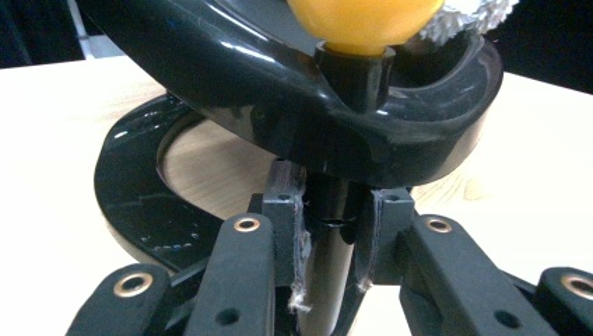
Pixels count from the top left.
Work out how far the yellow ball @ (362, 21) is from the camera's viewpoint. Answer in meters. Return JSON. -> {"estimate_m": 0.053}
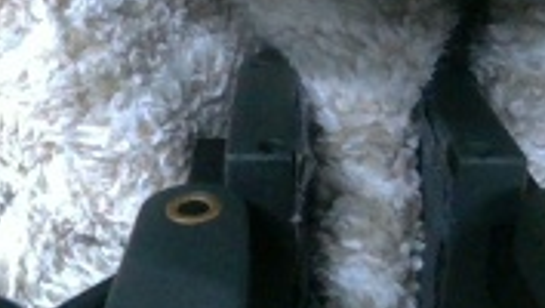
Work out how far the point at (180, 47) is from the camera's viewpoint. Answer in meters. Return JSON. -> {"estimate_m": 0.099}
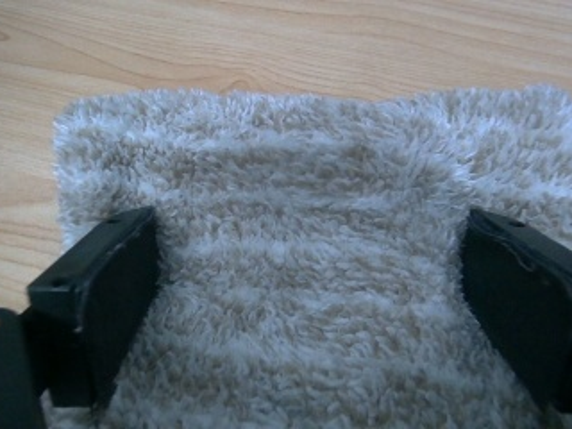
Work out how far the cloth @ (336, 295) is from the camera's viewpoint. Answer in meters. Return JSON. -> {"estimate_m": 0.094}
